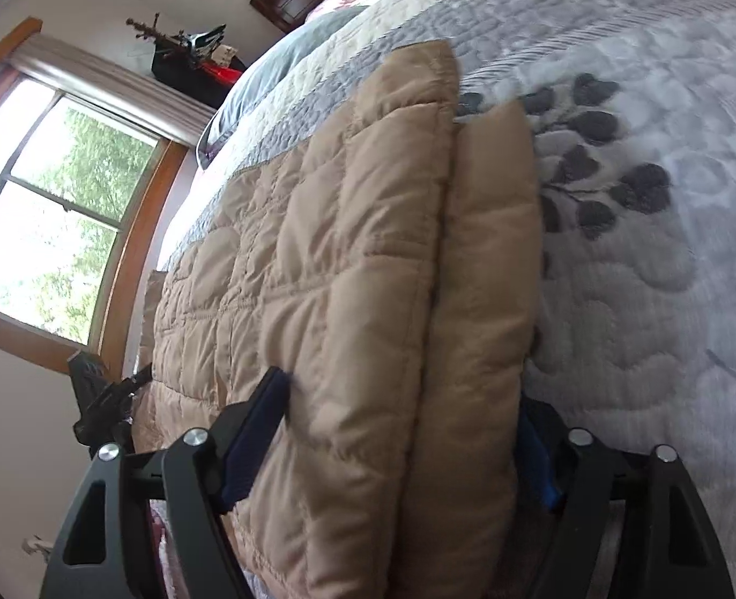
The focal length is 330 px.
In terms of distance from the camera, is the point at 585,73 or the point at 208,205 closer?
the point at 585,73

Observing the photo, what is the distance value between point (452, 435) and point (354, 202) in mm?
78

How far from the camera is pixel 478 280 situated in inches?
3.37

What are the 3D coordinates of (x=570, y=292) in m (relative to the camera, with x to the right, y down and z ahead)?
(0.066, -0.002, 0.093)

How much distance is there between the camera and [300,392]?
10.7 cm

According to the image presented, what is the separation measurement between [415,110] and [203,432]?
121mm

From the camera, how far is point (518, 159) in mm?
90

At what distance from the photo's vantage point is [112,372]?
115.7cm

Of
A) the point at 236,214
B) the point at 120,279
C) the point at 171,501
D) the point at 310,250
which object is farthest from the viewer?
the point at 120,279

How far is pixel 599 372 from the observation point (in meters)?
0.080

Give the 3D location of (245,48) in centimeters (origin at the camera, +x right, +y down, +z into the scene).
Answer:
(-100.1, -194.0, 189.1)

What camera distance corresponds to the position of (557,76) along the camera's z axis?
0.109 meters

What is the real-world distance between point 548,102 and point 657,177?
63mm

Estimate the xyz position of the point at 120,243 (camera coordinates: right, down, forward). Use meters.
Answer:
(-1.314, -0.277, 1.359)

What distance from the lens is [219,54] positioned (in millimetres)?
1591

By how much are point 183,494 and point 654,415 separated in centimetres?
12.2

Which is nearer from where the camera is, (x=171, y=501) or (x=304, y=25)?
(x=171, y=501)

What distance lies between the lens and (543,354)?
9.5 centimetres

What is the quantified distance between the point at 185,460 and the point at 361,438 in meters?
0.045

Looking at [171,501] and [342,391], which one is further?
[342,391]

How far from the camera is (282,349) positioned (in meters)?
0.123

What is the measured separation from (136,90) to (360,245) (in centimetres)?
217.0

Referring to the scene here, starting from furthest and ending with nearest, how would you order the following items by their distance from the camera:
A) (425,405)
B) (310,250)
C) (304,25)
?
(304,25), (310,250), (425,405)
